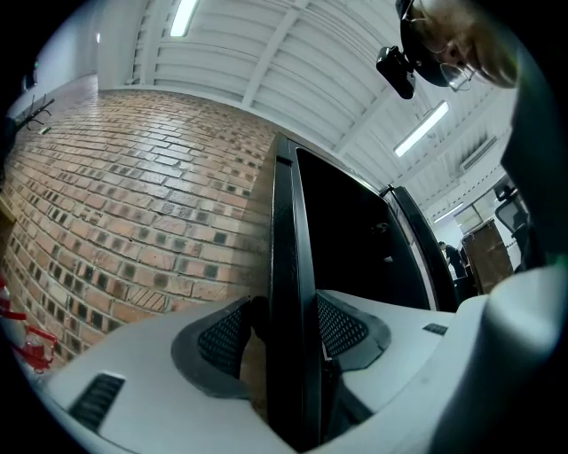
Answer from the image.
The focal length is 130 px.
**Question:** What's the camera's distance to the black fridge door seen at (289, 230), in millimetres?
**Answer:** around 118 mm

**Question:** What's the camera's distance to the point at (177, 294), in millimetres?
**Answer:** around 289 mm

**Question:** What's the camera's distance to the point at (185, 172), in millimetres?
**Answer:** around 487 mm

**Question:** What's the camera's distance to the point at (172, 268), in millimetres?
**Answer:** around 315 mm

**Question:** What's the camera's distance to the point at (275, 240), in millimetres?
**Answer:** around 111 mm

